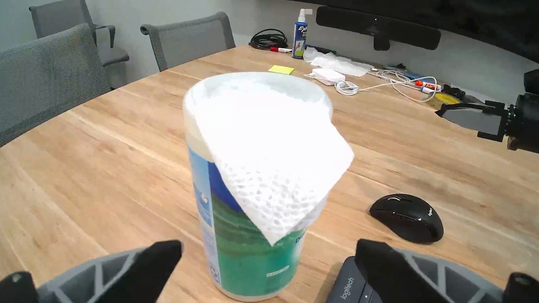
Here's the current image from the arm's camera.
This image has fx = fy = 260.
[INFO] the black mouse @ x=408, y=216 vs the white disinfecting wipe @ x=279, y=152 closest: The white disinfecting wipe.
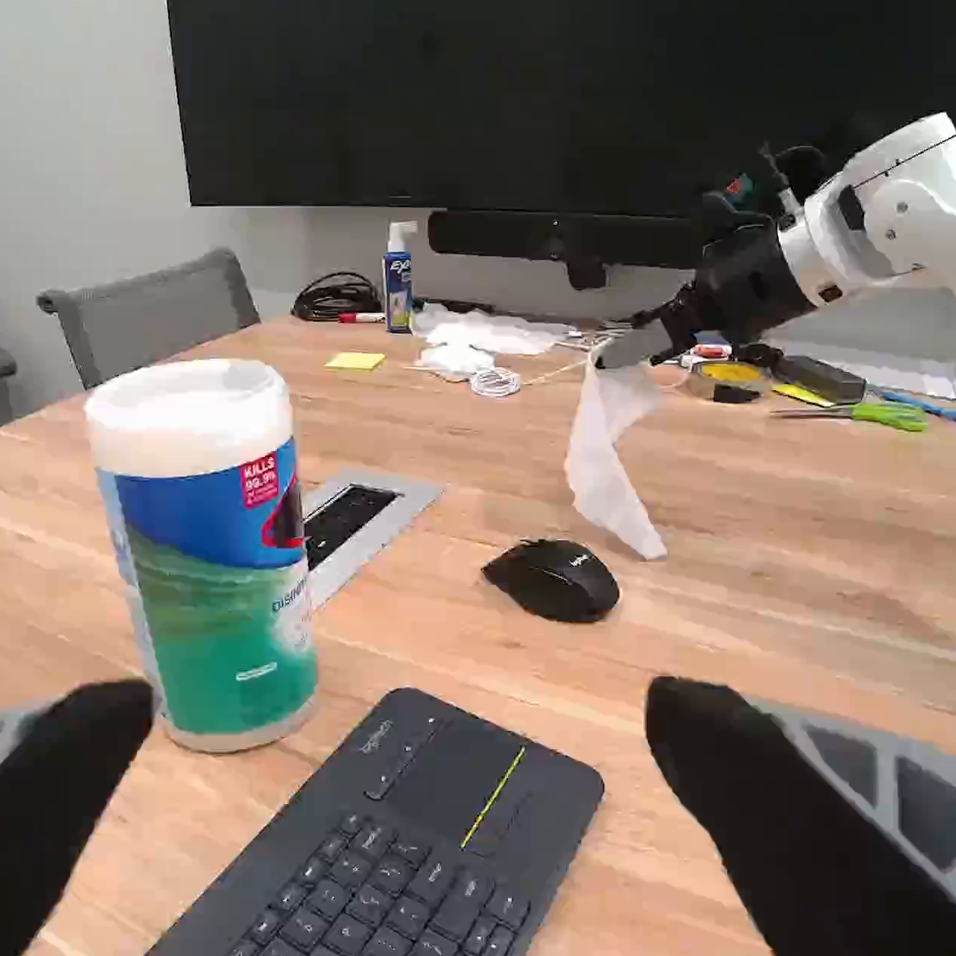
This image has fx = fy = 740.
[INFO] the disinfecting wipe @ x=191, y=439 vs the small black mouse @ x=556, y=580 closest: The disinfecting wipe.
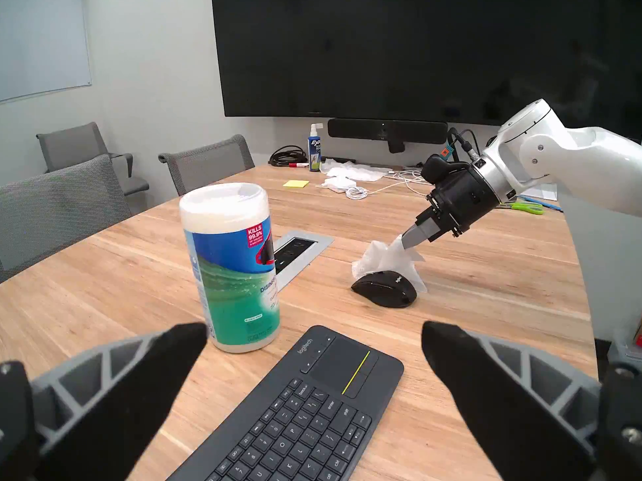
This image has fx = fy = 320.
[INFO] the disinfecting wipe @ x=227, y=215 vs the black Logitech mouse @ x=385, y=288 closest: The disinfecting wipe.
